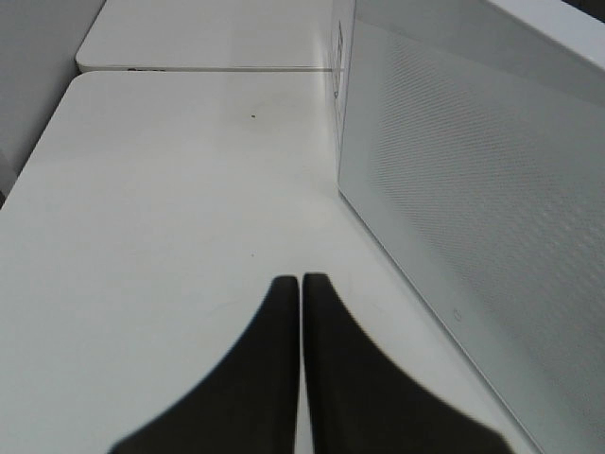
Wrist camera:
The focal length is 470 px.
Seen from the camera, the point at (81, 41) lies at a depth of 70 centimetres.
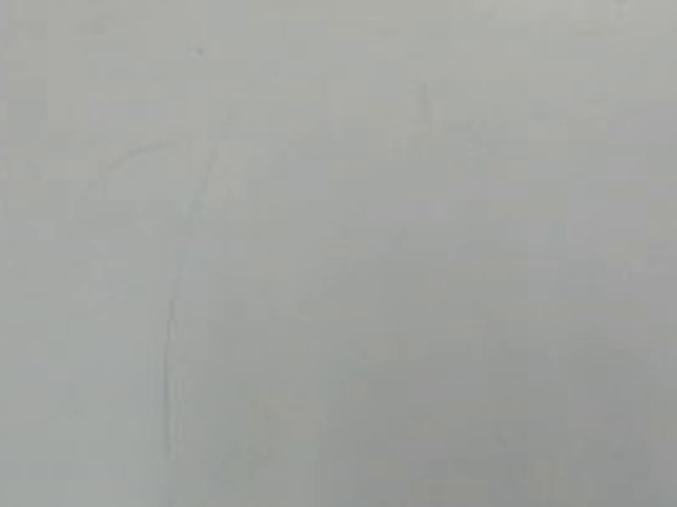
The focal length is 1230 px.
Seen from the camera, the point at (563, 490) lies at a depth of 39 centimetres.
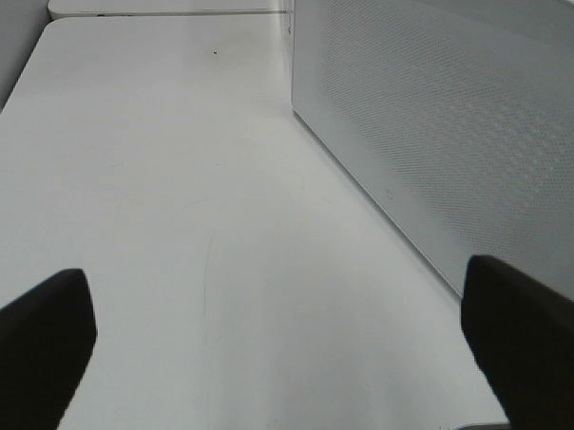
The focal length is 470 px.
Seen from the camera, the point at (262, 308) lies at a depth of 40 centimetres.
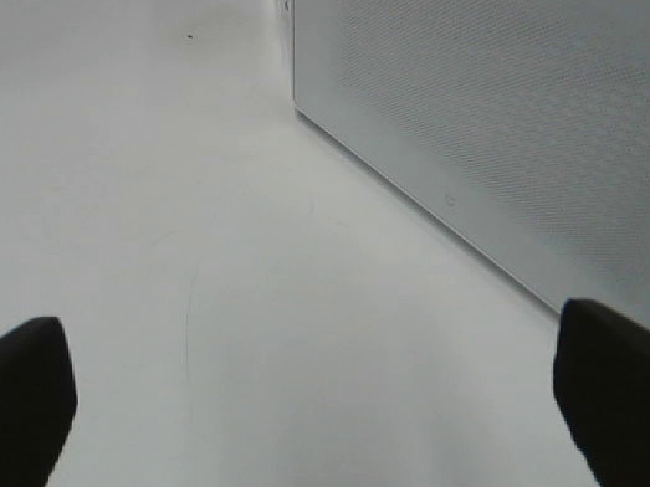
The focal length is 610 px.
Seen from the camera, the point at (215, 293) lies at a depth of 44 centimetres.
